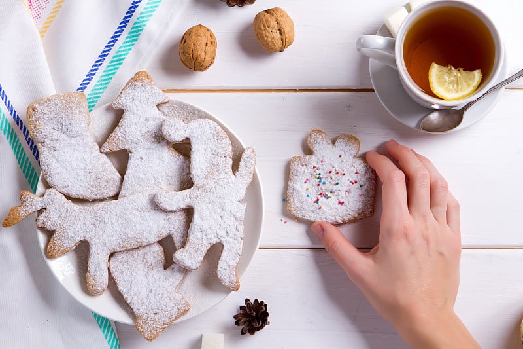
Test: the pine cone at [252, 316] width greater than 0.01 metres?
yes
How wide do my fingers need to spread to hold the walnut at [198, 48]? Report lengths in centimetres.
3.3 centimetres
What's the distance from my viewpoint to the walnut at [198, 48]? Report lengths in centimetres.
Estimated at 65.1 centimetres.
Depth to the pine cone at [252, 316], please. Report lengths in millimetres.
672 millimetres, roughly.
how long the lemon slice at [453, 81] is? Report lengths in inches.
Best guess, 1.6 inches.
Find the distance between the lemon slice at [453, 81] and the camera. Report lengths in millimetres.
Its depth is about 616 millimetres.
